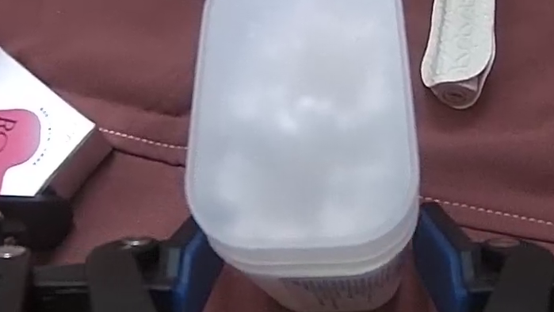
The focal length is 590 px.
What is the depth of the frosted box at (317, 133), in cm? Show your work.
Physical size ~ 4.0 cm
Endpoints: (188, 133), (417, 133)
Apparent size = 417 - 188 = 229 px
Depth = focal length * physical size / apparent size = 590 * 4.0 / 229 = 10.3 cm
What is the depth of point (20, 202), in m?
0.16
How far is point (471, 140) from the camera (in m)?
0.19
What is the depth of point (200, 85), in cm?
10.9
